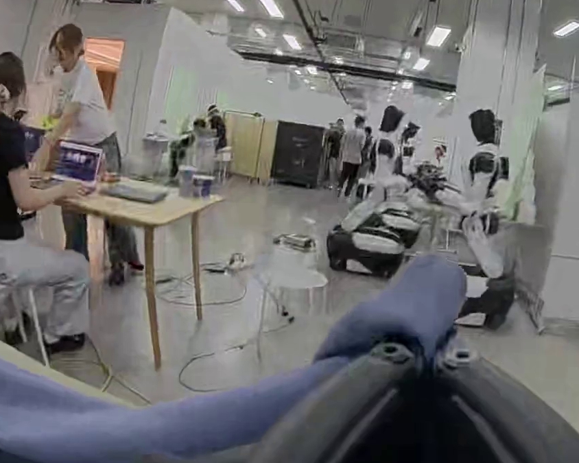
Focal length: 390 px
What's the z-distance of point <496, 5> from the camera? Measure in metres. Just the number. 4.38
Please tell me whether point <301, 189> or point <269, 247> is farther from the camera. point <301, 189>
Hey, which is nearer the camera, point <372, 203> or point <111, 217>? point <111, 217>
depth of point <356, 241>
Measure in metres. Just the number. 3.39
does point <93, 138> sit further than 6m away from the lens No
Could you work out the distance between point <356, 241> and point <269, 247>? Measure in metres. Just the number. 0.97
